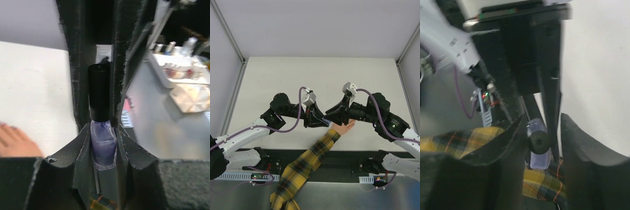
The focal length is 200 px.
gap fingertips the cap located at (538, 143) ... 1.9 cm.
